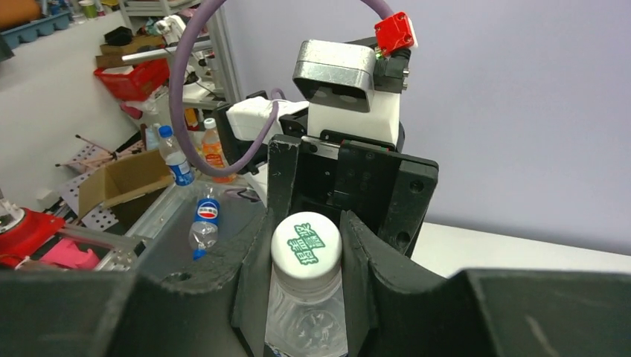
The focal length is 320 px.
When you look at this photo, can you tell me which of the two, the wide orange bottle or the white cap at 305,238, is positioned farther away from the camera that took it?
wide orange bottle
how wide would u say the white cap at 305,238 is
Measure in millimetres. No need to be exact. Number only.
27
